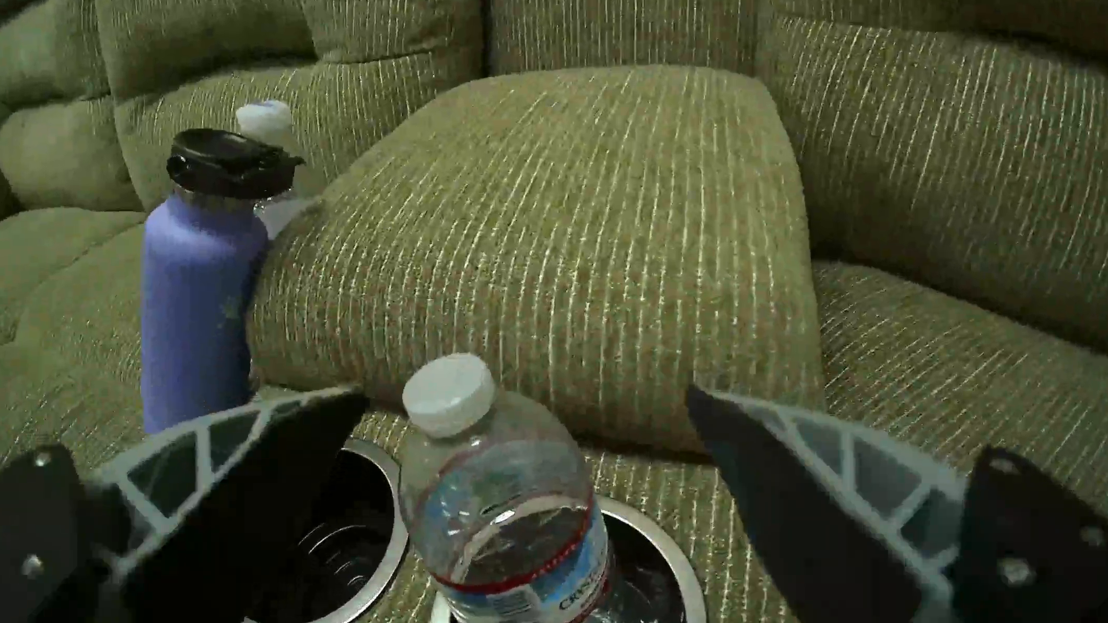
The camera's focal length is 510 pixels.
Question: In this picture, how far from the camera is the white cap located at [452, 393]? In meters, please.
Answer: 0.14 meters

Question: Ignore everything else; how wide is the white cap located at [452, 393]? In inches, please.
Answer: 1 inch

